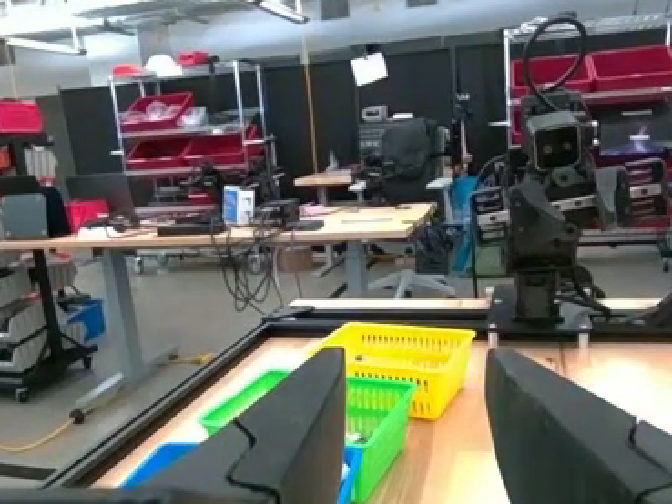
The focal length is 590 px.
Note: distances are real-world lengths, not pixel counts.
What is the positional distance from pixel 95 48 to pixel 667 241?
4711 mm

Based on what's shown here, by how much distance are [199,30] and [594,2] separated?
3.208 metres

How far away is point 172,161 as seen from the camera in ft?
15.929

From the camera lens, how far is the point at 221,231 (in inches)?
88.41

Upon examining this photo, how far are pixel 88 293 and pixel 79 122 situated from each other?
2.321m

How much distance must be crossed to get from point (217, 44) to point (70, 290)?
2.804 meters

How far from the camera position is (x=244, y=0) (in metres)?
4.665

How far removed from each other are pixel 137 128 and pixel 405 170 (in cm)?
276.3

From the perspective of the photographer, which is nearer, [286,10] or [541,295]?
[541,295]

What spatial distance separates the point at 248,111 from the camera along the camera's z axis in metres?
4.911

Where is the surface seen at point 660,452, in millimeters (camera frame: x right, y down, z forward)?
(36, 22, 63)

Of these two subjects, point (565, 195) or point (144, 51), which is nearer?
point (565, 195)

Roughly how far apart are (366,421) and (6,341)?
2.704 meters

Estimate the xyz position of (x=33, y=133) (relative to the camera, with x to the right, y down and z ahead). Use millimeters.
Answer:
(-1435, -561, 2891)

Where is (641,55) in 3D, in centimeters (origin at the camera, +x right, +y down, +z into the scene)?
(201.8, -129.7, 382.3)

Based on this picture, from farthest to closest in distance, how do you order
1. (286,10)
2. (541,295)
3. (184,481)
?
(286,10) > (541,295) > (184,481)

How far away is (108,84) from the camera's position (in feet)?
16.696

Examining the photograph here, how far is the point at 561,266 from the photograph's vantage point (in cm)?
70.6

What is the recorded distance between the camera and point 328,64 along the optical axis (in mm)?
4828

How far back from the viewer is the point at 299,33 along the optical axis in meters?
4.989

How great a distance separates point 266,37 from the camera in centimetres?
503.4

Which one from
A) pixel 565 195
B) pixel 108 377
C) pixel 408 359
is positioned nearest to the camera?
pixel 565 195
